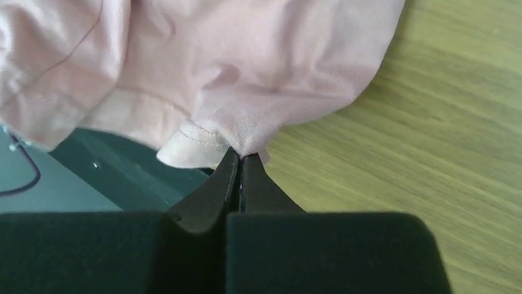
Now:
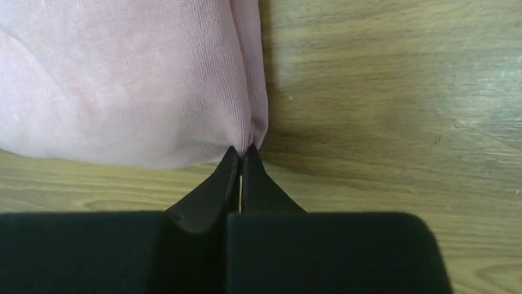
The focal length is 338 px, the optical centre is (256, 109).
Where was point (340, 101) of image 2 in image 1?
out of view
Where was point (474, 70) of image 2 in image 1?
out of view
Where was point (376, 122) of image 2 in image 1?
out of view
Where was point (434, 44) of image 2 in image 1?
out of view
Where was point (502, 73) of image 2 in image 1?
out of view
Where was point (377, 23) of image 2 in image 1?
out of view
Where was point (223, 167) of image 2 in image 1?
on the gripper
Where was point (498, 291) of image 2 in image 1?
out of view
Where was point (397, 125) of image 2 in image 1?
out of view
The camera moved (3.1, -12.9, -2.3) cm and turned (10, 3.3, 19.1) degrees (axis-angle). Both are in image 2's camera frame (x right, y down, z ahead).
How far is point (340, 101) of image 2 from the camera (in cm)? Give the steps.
Same point in image 1: out of view, so can't triangulate
Estimated depth: about 12.8 cm
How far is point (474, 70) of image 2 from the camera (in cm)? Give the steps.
Same point in image 1: out of view, so can't triangulate
Estimated depth: about 10.8 cm
